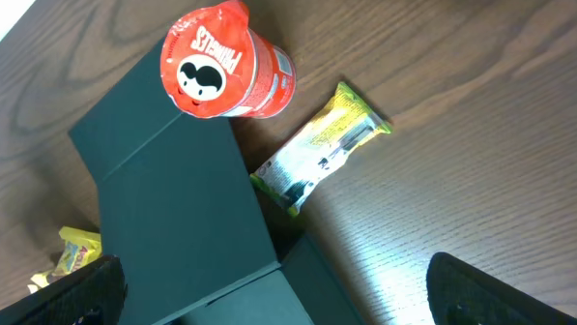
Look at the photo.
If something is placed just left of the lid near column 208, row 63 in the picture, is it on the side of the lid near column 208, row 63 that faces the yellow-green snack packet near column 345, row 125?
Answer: No.
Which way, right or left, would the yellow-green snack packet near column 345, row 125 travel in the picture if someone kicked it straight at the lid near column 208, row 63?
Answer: Left.
